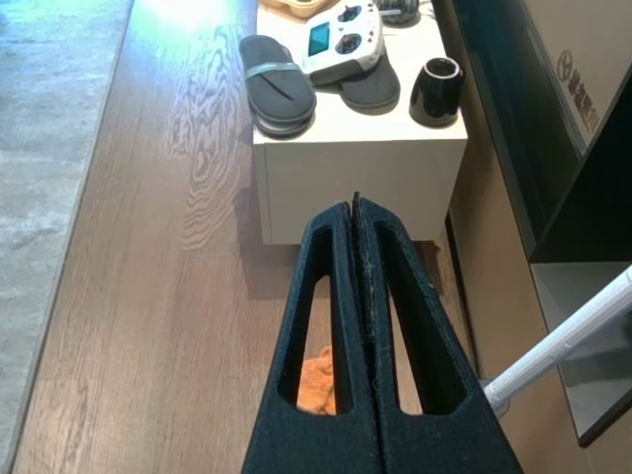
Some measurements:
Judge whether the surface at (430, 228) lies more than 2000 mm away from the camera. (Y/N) N.
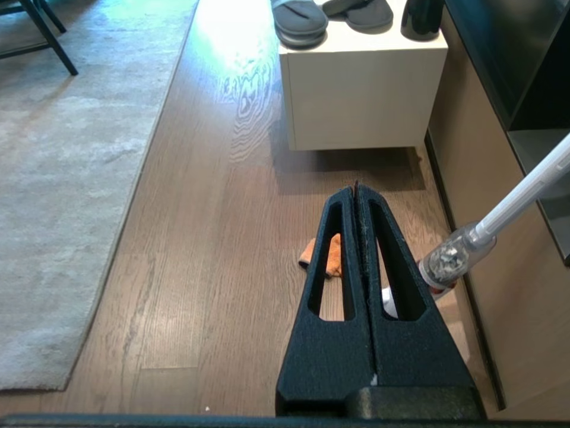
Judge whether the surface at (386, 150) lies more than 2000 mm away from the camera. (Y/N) N.
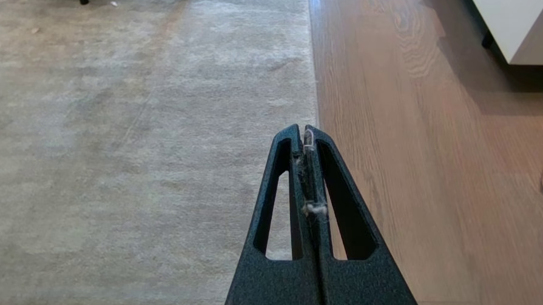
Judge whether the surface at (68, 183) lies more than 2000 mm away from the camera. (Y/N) N.
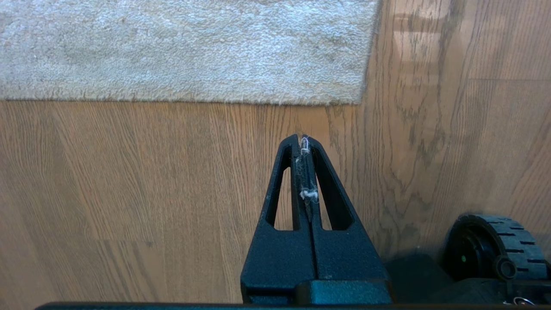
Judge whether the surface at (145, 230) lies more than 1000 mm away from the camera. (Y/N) N.
